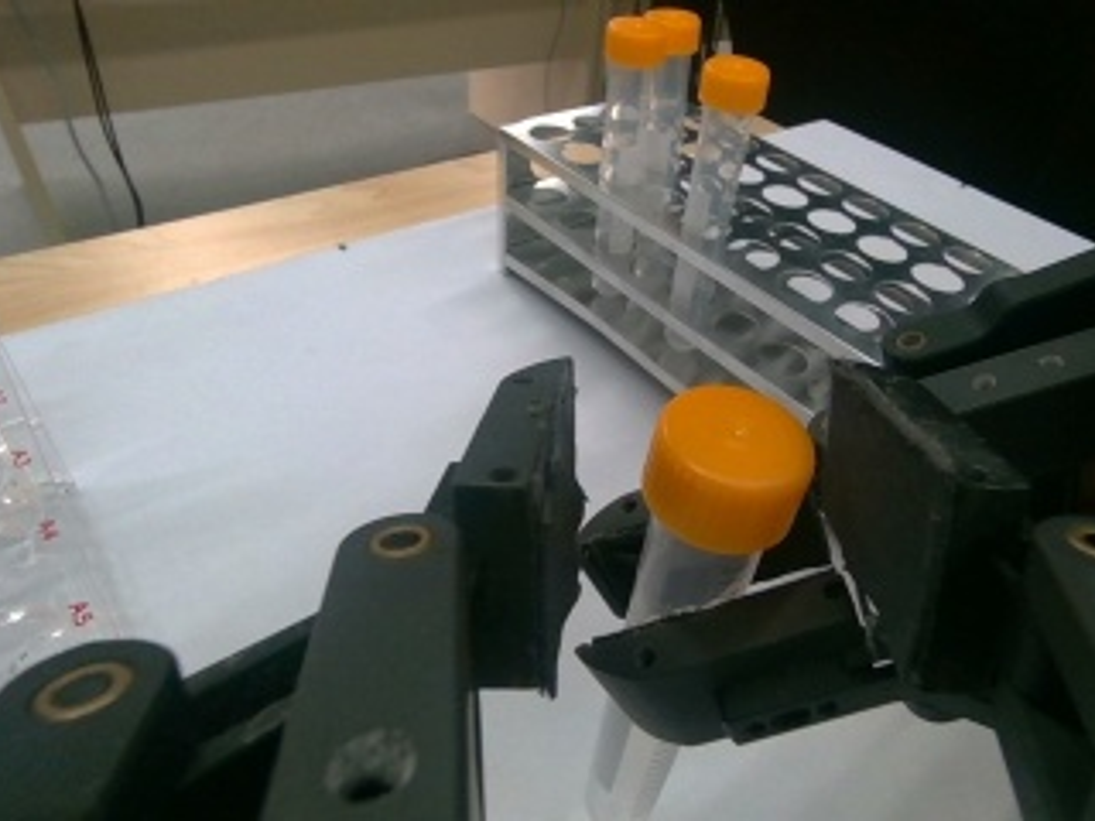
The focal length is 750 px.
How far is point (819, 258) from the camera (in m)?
0.260
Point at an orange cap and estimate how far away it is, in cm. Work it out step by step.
Pixel: (730, 460)
Edge pixels: (655, 437), (799, 501)
Apparent size = √((799 - 655)² + (501 - 437)²) = 158 px
Real size ≈ 2.0 cm
Distance = focal length · real size / apparent size = 750 · 2.0 / 158 = 9.5 cm
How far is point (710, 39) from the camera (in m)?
1.444
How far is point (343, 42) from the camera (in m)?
1.380
